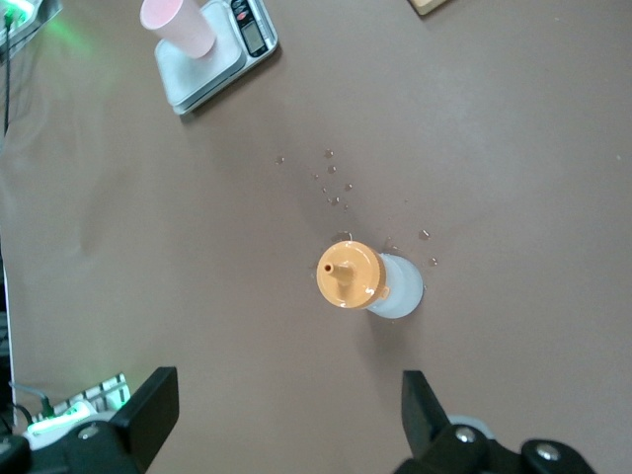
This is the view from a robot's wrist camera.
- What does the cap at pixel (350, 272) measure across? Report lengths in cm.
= 5.4
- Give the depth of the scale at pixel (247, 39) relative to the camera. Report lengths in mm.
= 583
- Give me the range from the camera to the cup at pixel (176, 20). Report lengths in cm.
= 51.1
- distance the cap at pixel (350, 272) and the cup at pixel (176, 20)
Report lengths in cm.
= 44.4
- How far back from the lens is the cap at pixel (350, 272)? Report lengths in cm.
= 29.3
